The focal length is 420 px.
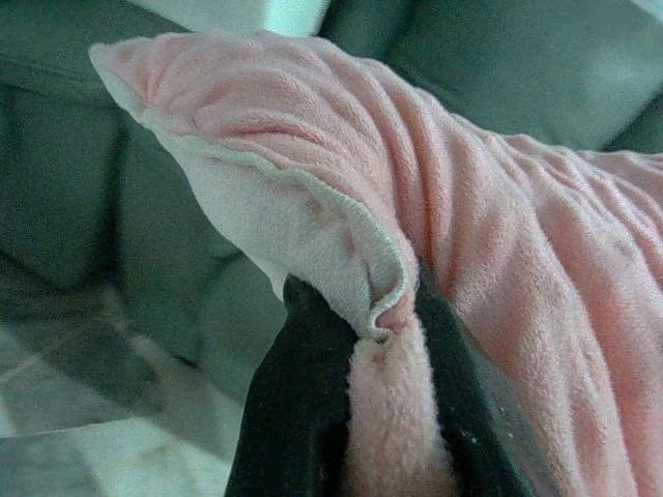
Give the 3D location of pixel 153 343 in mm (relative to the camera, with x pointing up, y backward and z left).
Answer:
(-200, -886, 385)

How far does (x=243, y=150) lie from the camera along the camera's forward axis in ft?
0.29

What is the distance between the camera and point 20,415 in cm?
75.8

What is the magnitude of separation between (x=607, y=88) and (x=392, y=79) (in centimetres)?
97.0

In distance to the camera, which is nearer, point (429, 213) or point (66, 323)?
point (429, 213)

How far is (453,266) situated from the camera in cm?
9.1

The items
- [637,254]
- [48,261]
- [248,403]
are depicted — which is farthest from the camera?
[48,261]

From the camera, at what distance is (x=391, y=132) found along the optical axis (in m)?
0.10

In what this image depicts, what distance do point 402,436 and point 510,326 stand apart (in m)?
0.04

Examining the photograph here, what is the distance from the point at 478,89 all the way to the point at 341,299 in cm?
93.0

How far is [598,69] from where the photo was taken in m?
0.86

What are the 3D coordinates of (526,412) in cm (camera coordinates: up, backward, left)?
(-2.7, -6.9, -3.1)

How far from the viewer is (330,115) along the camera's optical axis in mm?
99

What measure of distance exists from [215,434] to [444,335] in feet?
3.02

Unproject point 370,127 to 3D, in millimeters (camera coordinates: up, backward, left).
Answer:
(29, -101, -8)

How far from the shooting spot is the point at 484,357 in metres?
0.06

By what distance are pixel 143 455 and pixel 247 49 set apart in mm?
868

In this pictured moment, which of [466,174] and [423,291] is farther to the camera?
[466,174]

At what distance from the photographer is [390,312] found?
64 mm

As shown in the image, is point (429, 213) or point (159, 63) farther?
point (159, 63)

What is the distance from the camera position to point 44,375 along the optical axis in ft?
2.66

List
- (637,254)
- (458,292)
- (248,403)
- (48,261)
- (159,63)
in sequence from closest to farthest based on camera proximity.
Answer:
(248,403), (458,292), (637,254), (159,63), (48,261)

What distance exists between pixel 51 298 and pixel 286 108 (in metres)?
1.01
